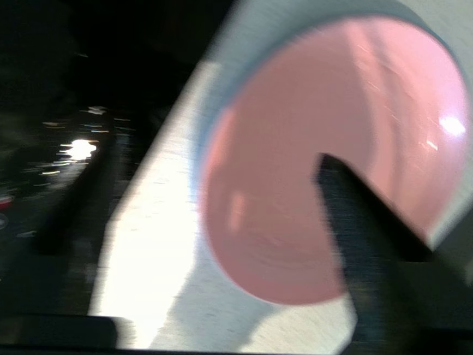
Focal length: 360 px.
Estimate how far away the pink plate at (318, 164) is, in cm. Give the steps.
Physical span ≈ 20.3 cm
Endpoints: (207, 238), (460, 72)
Span in pixels = √((460 - 207)² + (238 - 72)²) = 303 px
Distance from the camera = focal length × physical span / span in pixels = 360 × 20.3 / 303 = 24.1 cm
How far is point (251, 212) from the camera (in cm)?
24.8
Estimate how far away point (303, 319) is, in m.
0.336
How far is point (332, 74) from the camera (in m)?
0.232
